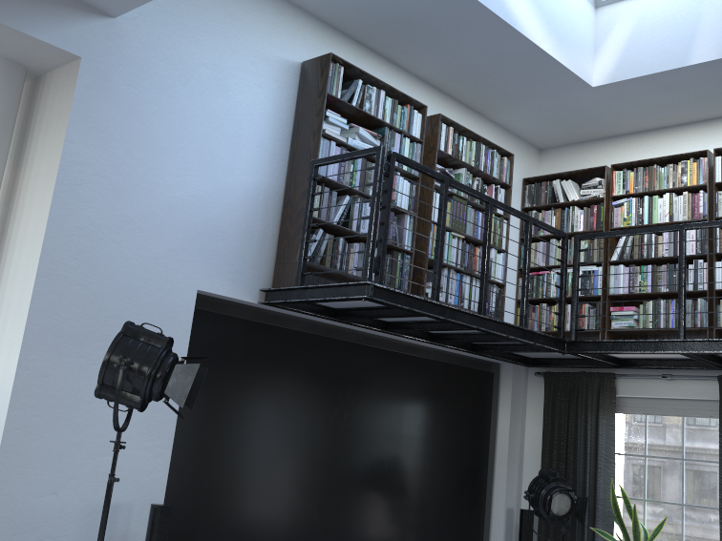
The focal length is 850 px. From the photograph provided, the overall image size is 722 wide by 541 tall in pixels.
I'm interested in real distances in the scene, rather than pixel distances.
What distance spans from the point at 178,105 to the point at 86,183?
786 millimetres

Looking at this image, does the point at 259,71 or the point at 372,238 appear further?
the point at 259,71

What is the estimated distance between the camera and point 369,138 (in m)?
5.88

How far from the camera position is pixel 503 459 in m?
7.36

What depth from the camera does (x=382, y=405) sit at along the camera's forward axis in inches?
252

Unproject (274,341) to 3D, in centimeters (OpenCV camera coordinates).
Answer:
(-57, 46, 569)

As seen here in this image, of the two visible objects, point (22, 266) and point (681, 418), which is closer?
point (22, 266)

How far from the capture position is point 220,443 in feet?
17.5

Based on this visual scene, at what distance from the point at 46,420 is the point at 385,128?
296 cm

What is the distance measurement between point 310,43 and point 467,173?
65.2 inches

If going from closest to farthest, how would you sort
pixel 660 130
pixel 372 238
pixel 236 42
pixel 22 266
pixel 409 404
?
pixel 22 266 → pixel 372 238 → pixel 236 42 → pixel 409 404 → pixel 660 130

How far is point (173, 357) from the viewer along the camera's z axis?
4067 mm

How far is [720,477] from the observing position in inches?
246

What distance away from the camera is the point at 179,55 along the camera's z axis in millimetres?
5120

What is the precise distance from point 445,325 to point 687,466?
2.43 m

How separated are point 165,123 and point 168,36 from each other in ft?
1.76

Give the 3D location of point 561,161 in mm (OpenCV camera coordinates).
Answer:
(1895, -1030, 7882)

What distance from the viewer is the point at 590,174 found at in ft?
24.4

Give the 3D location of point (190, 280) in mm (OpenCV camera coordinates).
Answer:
(-1007, 59, 5096)

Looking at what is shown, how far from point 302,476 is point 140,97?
2.68 m

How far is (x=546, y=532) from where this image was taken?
7.10m

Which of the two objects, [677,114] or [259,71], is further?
[677,114]

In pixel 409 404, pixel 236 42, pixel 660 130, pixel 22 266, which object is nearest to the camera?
pixel 22 266
